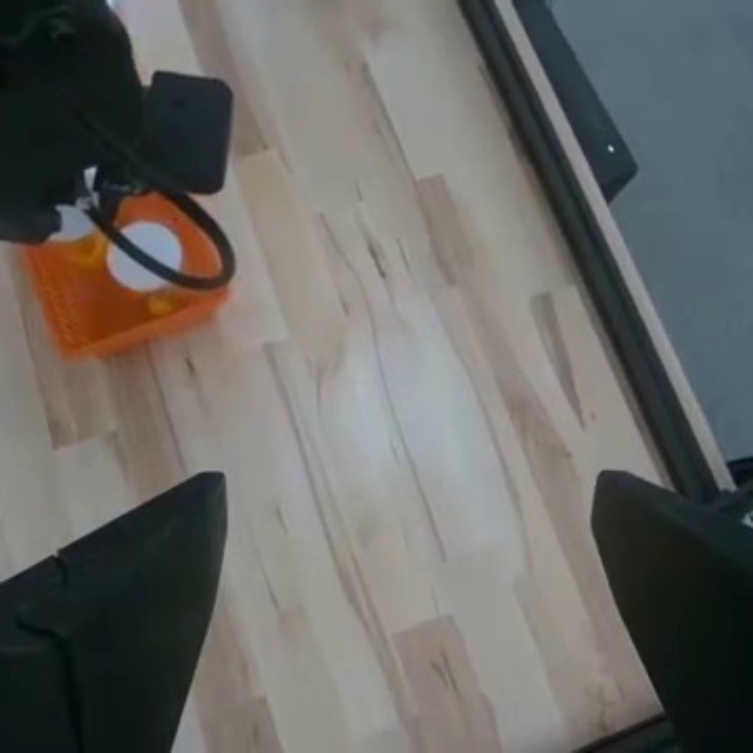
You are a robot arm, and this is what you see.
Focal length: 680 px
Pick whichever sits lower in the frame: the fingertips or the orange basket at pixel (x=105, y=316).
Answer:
the fingertips
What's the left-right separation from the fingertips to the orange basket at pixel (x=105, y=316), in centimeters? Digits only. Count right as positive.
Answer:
-17.9
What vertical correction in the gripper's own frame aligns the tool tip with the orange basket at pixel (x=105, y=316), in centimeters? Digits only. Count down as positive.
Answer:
6.9
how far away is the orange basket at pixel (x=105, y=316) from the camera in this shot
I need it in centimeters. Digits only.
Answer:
47.3
